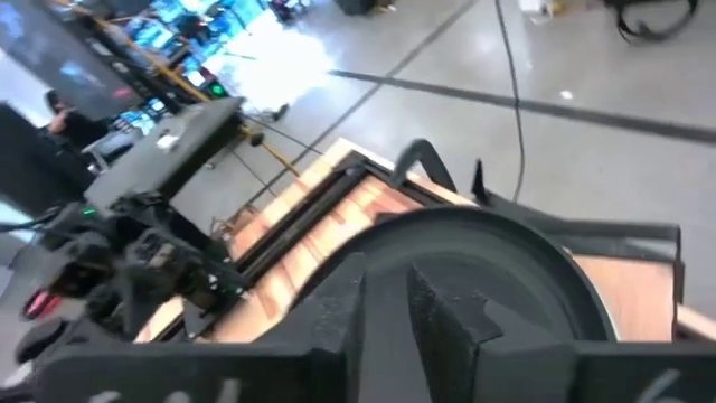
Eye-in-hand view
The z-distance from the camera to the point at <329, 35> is 4.495 m.
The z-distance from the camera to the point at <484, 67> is 2.297 m.
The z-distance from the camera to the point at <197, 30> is 4.579 m.
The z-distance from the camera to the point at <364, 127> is 2.600 m.
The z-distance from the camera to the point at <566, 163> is 1.499 m.
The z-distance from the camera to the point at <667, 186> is 1.227 m.
